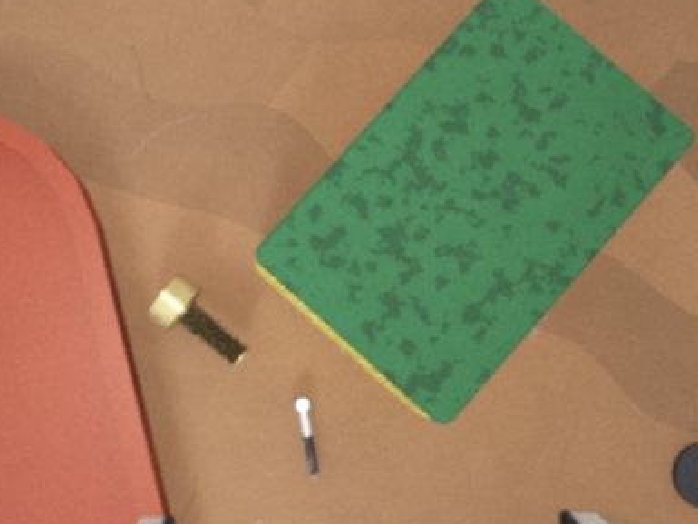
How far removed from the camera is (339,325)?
16.1cm

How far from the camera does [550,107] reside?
17.3cm

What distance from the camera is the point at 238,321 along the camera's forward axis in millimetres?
188

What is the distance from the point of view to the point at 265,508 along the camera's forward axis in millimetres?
184

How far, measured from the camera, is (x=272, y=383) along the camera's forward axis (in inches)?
7.40

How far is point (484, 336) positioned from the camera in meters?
0.165

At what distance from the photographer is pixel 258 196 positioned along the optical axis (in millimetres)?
192

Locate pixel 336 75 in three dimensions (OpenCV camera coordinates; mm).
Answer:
(-4, -54, 199)

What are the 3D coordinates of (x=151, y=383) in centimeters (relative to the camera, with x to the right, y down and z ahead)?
(-5.5, 3.4, 18.3)

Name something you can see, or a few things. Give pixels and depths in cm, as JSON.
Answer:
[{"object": "bolt", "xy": [187, 314], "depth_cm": 17.5}, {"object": "sponge", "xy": [472, 202], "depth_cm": 16.8}]

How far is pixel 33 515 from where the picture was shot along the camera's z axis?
0.173 metres

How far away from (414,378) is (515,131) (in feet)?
0.210

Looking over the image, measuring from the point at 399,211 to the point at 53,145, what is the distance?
10.0 centimetres
